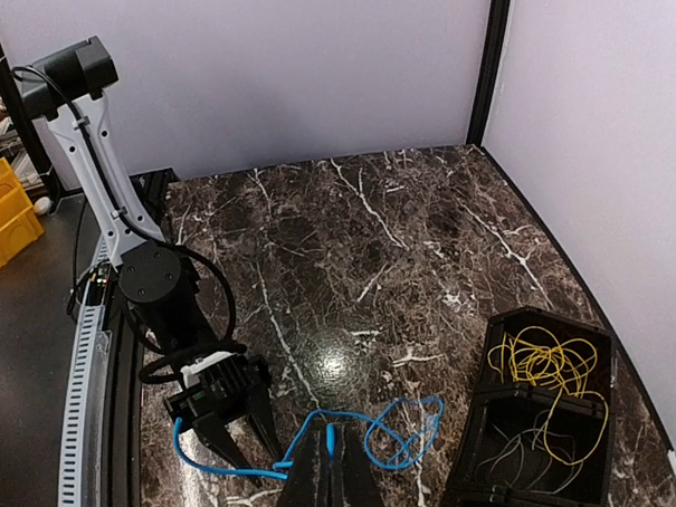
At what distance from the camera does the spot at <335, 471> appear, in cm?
6.8 centimetres

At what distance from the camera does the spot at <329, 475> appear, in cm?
6.9 centimetres

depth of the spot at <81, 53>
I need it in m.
0.272 metres

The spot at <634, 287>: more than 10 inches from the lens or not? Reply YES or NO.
YES

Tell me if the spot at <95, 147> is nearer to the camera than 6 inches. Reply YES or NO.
NO

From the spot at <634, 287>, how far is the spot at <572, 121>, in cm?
29.9 centimetres

